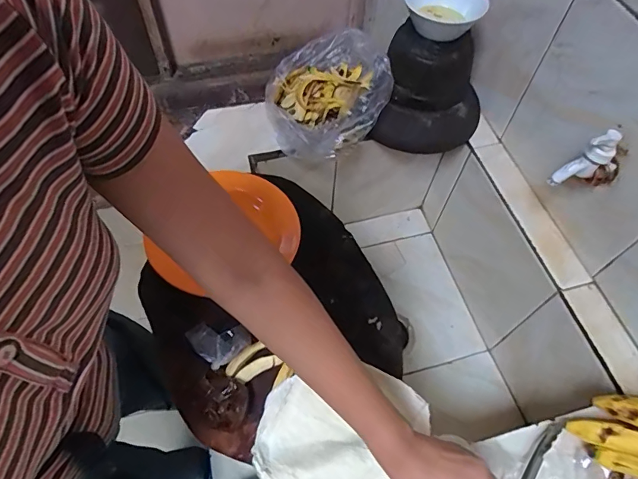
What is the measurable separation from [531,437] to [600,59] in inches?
19.36

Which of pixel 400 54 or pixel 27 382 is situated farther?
pixel 400 54

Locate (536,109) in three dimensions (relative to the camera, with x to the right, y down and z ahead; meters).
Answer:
(0.348, -0.209, 0.698)

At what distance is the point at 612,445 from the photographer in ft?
1.67

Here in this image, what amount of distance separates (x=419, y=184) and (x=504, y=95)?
0.884ft

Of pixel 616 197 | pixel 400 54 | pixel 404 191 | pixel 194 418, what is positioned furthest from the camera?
pixel 404 191

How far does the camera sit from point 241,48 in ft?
4.20

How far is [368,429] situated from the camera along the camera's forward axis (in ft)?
1.35

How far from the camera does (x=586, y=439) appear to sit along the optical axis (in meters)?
0.52

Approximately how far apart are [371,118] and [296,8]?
70.2 cm

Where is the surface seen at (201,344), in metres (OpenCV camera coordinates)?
(-0.142, 0.128, 0.529)

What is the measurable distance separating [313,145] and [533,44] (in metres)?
0.37

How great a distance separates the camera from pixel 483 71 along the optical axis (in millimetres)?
788

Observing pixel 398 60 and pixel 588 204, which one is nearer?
pixel 588 204

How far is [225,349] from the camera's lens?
1.756ft

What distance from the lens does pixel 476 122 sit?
0.79 meters

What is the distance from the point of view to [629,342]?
0.61 meters

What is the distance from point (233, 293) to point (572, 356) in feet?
1.81

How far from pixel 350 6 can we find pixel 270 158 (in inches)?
26.32

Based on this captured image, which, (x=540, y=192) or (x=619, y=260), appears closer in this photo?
(x=619, y=260)

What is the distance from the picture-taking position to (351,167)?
0.86 meters

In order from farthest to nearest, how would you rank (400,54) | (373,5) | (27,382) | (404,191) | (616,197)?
(373,5) → (404,191) → (400,54) → (616,197) → (27,382)

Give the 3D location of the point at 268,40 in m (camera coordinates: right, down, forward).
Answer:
(-0.151, -0.594, 1.300)
